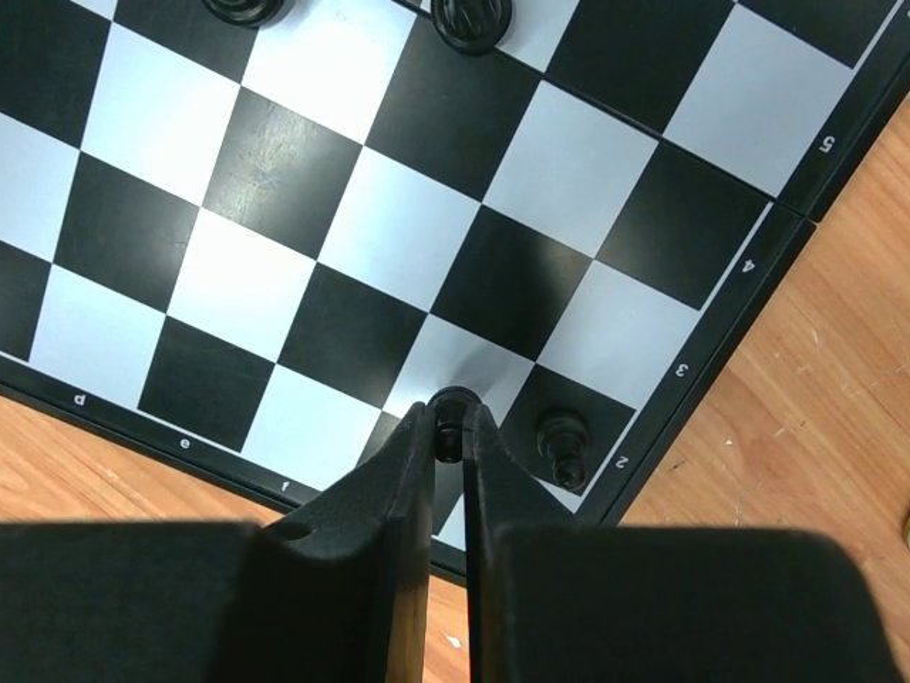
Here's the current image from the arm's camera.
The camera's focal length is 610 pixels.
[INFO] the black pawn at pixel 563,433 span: 2 cm
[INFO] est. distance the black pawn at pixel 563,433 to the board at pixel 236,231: 10 cm
